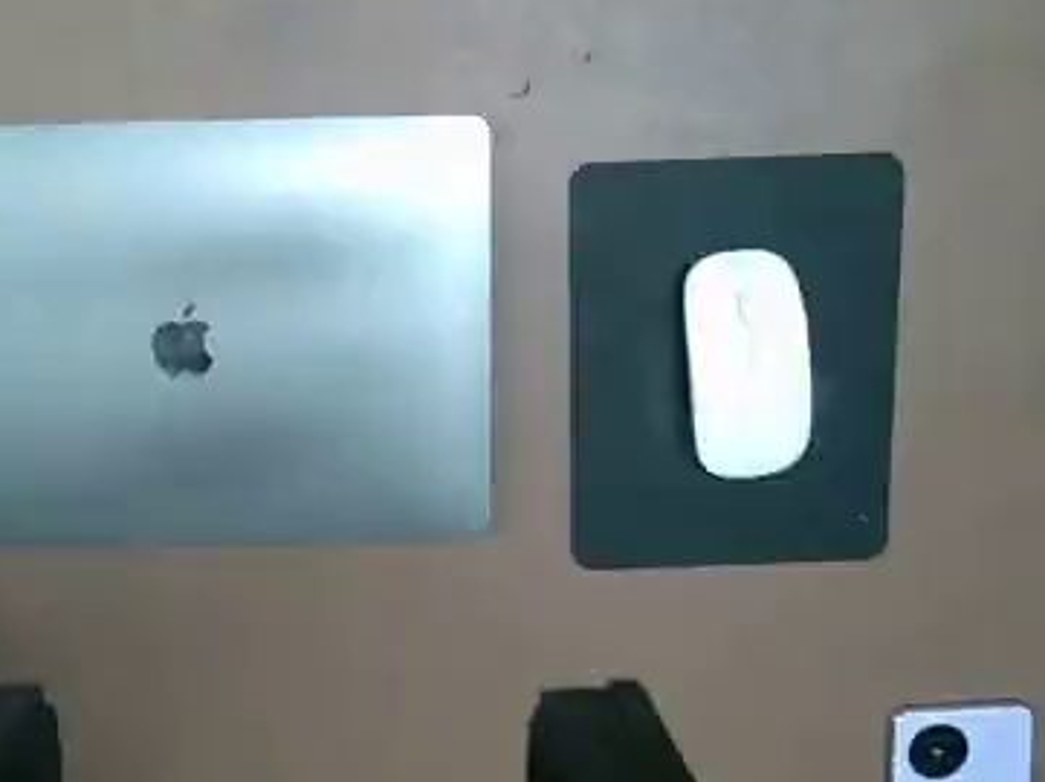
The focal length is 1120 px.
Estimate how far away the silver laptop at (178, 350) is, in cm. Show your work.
Real size ≈ 20.9 cm
Edge pixels: (173, 126), (183, 543)
Size in the image = √((183 − 173)² + (543 − 126)²) = 417 px
Distance from the camera = focal length × real size / size in the image = 1120 × 20.9 / 417 = 56.1 cm
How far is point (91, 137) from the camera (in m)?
0.54
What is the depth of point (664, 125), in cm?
53.9
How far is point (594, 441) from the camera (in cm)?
56.8
